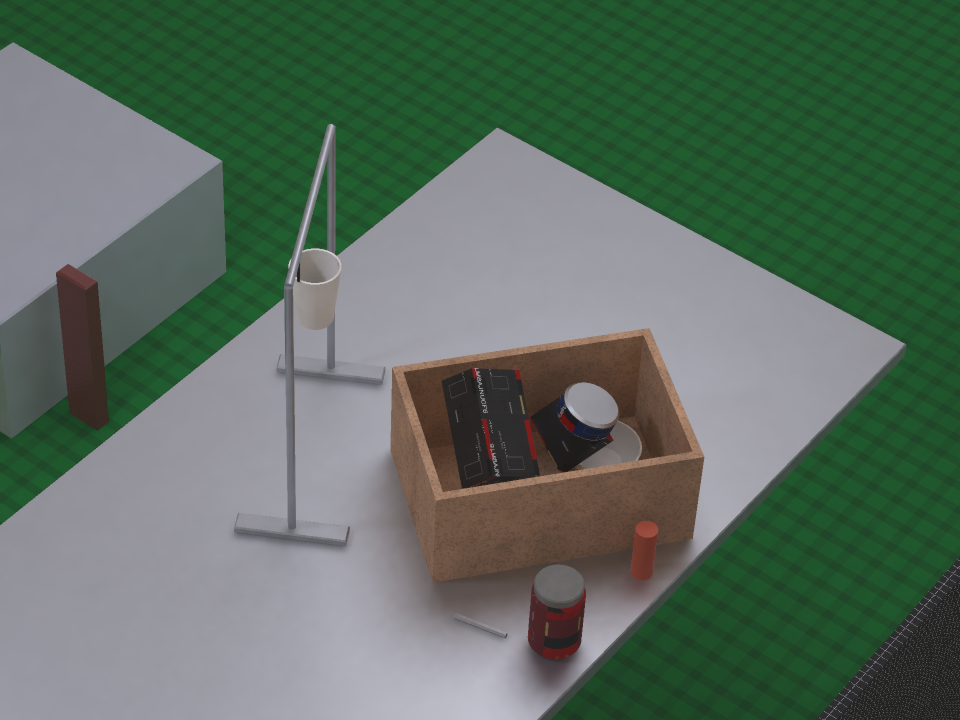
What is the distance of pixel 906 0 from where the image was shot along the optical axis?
614.9cm

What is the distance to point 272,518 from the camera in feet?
12.494

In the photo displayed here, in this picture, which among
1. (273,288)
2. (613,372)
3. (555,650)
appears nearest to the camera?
(555,650)

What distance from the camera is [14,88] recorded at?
5331 mm

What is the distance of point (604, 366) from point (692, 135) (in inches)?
77.24

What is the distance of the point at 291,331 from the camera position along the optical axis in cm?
352.3

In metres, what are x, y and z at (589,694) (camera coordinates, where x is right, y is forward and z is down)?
(0.190, 4.693, 0.582)

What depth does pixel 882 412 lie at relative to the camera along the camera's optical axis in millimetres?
5211

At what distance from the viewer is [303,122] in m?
5.759

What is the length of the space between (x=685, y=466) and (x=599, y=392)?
0.188 meters

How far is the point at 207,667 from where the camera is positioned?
362.9cm

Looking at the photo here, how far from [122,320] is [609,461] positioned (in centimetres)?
155.5

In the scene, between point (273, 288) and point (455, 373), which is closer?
point (455, 373)

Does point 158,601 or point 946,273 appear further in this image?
point 946,273

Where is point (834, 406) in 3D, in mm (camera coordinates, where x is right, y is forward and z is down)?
(529, 4027, 69)

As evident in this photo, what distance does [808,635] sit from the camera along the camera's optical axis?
4807mm

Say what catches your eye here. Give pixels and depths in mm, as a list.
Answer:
- cylinder (644, 550): 3725 mm
- box (490, 426): 3684 mm

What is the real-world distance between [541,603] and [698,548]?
322 mm
